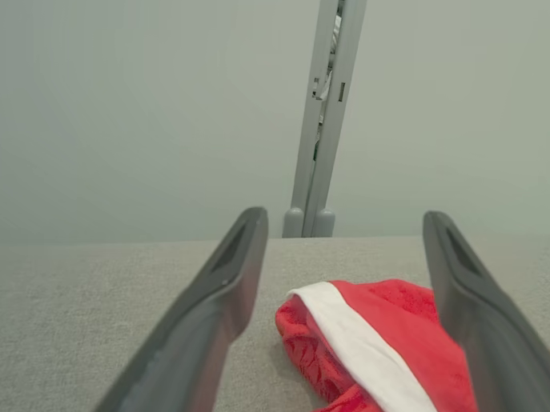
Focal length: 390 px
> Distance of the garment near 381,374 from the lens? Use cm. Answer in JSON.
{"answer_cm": 21.8}
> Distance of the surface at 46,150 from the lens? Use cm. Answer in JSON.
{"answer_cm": 67.9}
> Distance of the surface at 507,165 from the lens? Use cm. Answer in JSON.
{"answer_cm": 82.1}
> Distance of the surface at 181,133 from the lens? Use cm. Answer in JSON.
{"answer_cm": 69.9}
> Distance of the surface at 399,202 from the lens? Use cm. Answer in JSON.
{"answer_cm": 83.3}
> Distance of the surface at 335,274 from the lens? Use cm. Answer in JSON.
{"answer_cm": 39.3}
